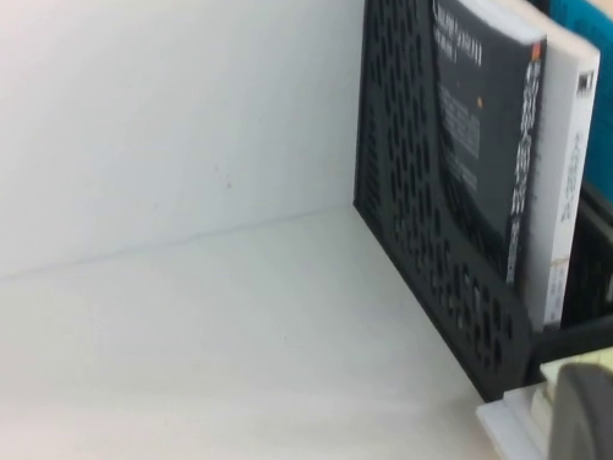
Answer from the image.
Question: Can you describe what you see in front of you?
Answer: A black perforated holder with books in it stands on a white surface against a white wall, with some pale papers or similar items and a dark blurry object at the lower right.

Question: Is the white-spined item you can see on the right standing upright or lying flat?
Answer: Standing upright

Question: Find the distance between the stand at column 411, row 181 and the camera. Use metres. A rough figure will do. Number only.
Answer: 0.54

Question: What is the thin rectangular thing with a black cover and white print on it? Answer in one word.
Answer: Book

